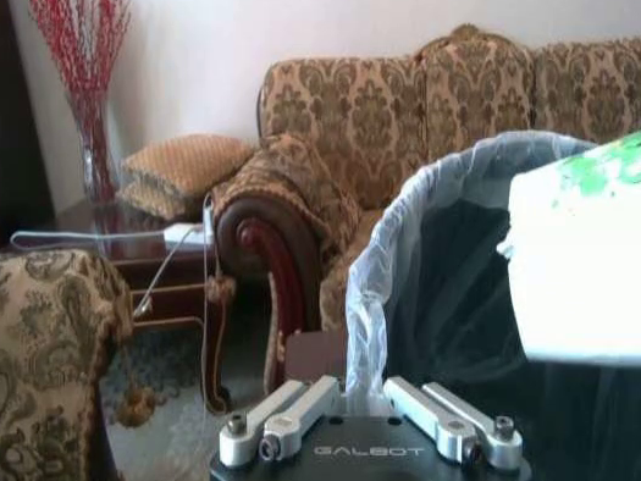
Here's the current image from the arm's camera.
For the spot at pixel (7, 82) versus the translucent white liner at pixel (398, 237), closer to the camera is the translucent white liner at pixel (398, 237).
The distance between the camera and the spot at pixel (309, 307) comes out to 1.35m.
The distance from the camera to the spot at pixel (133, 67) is 2.05m.
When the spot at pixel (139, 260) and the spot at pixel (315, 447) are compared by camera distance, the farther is the spot at pixel (139, 260).
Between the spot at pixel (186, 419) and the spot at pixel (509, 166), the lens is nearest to the spot at pixel (509, 166).
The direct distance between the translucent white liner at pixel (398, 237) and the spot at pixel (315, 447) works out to 0.11m.
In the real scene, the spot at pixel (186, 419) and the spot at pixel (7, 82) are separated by 1.49m, point to point.
